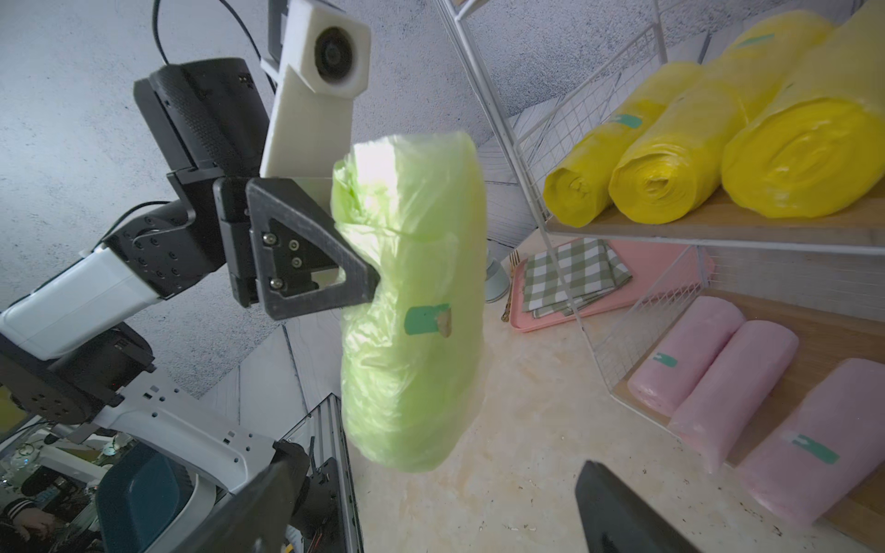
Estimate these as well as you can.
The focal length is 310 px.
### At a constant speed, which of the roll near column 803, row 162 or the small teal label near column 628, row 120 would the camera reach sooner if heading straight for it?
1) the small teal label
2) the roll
2) the roll

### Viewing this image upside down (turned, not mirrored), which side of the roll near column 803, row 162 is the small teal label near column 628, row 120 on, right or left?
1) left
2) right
2) right

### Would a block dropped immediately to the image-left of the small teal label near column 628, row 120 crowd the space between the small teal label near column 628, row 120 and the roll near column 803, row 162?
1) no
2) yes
1) no

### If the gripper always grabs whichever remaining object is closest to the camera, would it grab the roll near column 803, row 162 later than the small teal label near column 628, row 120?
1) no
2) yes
1) no

